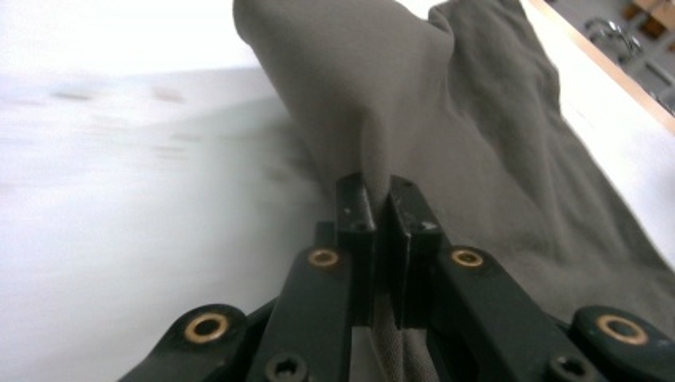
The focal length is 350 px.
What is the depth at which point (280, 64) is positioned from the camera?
0.347 ft

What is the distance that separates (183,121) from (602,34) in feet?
11.784

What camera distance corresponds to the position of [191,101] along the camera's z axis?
14.2 centimetres

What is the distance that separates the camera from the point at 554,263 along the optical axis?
165 mm

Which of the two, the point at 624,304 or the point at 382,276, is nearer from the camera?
the point at 382,276

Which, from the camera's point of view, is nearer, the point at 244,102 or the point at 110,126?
the point at 110,126

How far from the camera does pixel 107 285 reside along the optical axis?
97mm

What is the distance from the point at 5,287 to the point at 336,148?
9.8cm

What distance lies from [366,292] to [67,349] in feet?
0.255

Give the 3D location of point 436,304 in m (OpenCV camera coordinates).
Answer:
(0.022, 0.025, 0.075)

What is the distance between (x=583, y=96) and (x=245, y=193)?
0.299 m

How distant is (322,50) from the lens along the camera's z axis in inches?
4.05

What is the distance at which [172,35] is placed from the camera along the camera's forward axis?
158 mm

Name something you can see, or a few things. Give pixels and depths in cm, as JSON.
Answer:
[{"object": "cloth", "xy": [444, 120], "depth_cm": 18.9}]

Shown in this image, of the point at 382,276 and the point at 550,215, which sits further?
the point at 550,215

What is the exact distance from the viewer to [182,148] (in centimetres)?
12.9

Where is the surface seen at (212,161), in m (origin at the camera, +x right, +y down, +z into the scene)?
(-0.047, -0.011, 0.130)

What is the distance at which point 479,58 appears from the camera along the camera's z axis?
229 mm
